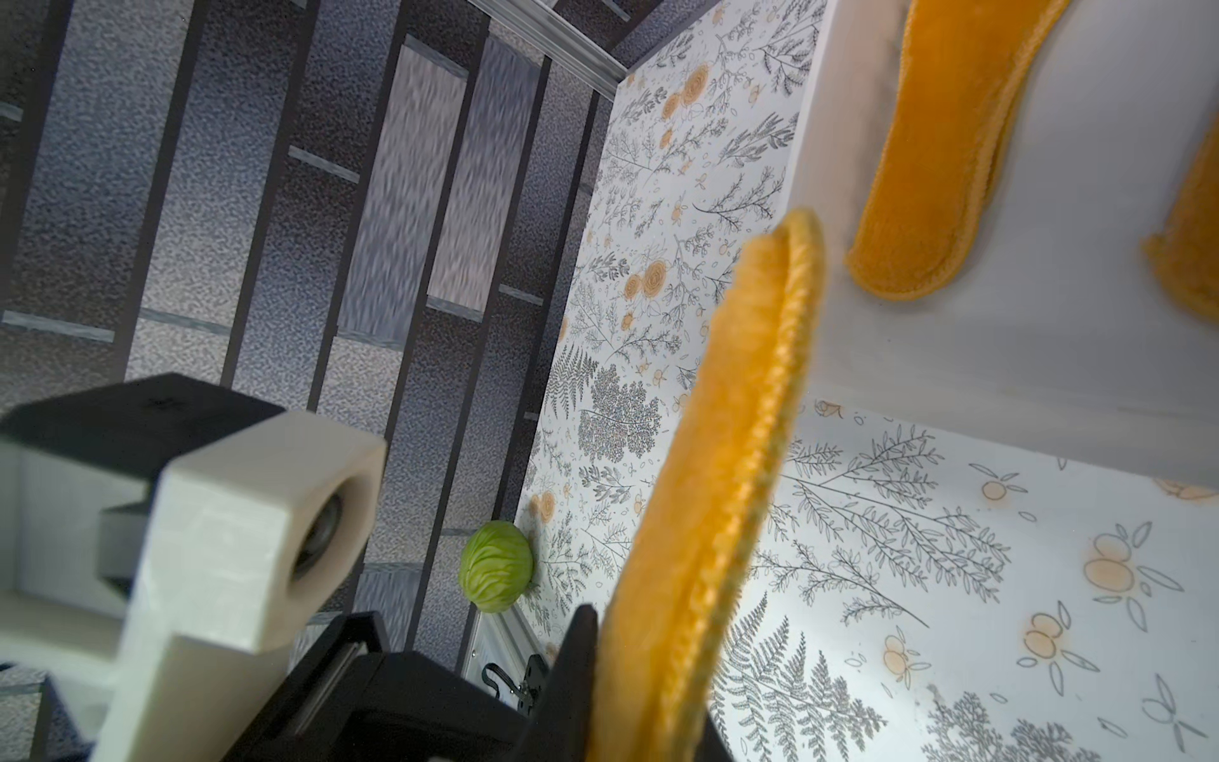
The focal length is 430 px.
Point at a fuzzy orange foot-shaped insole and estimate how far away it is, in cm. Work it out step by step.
Location: (971, 43)
Endpoints: (894, 116), (1002, 159)
Apparent size = √((1002 − 894)² + (159 − 116)²) = 116 px
Actual size ≈ 6.1 cm
Distance from the camera = focal length × actual size / apparent size = 430 × 6.1 / 116 = 22.6 cm
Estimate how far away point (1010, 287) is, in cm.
20.4
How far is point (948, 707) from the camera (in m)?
0.193
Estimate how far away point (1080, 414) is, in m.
0.178
